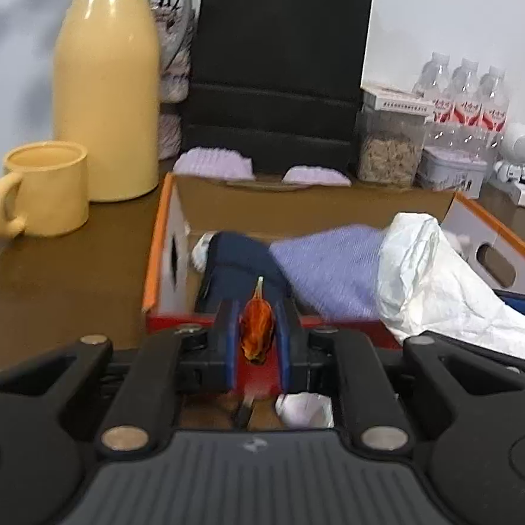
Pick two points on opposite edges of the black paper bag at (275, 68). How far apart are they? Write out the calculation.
Real size: about 25.7 cm
Edge pixels: (189, 60), (361, 77)
Size in the image = sqrt((361 - 189)^2 + (77 - 60)^2) = 173 px
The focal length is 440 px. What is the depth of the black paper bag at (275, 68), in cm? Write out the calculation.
Depth = focal length * real size / size in the image = 440 * 25.7 / 173 = 65.4 cm
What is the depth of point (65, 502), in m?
0.044
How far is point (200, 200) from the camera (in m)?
0.448
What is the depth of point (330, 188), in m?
0.459
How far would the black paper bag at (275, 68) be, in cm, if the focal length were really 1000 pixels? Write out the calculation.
Depth = focal length * real size / size in the image = 1000 * 25.7 / 173 = 148.6 cm
